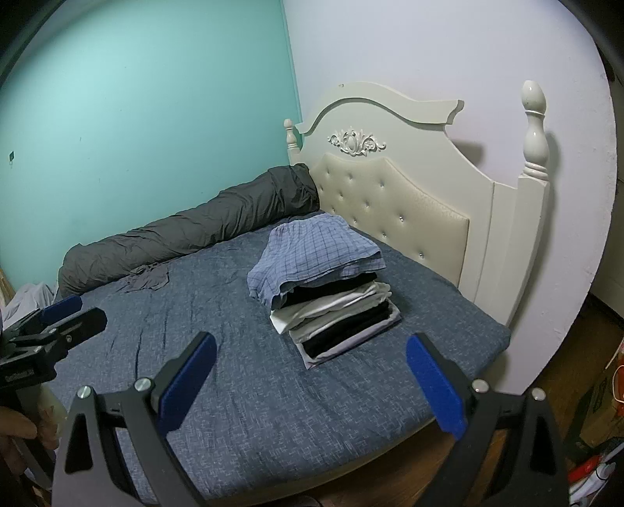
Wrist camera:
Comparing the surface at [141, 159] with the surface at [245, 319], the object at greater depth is the surface at [141, 159].
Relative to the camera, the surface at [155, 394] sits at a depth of 6.5 cm.
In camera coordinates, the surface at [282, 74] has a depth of 117.1 cm.
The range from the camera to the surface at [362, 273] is 50.9 cm.
